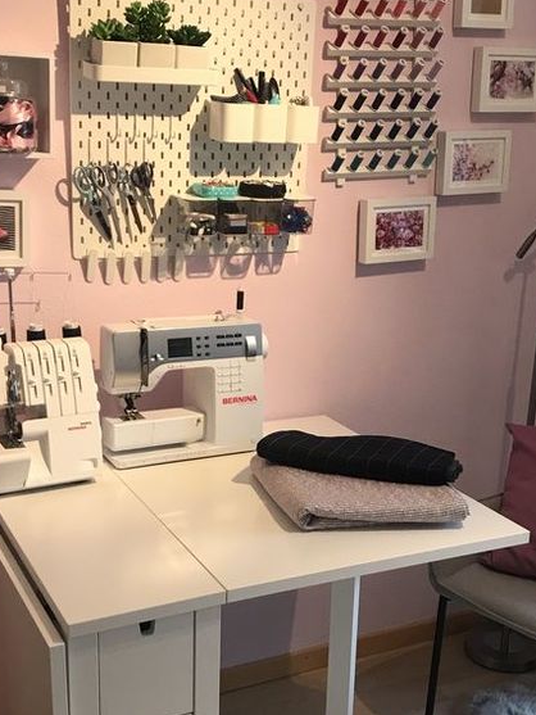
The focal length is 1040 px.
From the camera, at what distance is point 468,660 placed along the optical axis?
117 inches

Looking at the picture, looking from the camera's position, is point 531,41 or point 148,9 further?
point 531,41

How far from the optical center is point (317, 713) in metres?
2.68

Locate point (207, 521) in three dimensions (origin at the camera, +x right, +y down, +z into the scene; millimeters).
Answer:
(-117, 316, 1993)

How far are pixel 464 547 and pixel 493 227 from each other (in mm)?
1201

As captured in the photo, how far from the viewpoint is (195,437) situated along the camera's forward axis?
2.34 meters

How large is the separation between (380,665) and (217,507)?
44.6 inches

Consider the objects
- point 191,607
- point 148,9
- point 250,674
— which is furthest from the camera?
point 250,674

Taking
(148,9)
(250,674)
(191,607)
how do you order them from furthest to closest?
(250,674), (148,9), (191,607)

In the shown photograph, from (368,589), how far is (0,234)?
4.77ft

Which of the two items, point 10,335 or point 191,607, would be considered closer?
point 191,607

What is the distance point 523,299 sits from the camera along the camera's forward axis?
296 centimetres

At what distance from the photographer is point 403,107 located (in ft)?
8.66

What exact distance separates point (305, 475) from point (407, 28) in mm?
1195

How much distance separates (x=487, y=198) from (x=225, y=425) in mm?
1036

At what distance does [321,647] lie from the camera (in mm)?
2882

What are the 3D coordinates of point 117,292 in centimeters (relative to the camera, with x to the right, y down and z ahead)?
(-34, -15, 239)

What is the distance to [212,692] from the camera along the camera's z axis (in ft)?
5.84

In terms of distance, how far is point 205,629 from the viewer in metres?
1.74

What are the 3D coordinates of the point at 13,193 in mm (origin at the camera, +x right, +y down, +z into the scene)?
(-530, -340, 2202)

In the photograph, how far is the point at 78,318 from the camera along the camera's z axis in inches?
92.9

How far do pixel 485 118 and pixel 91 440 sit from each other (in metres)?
1.39
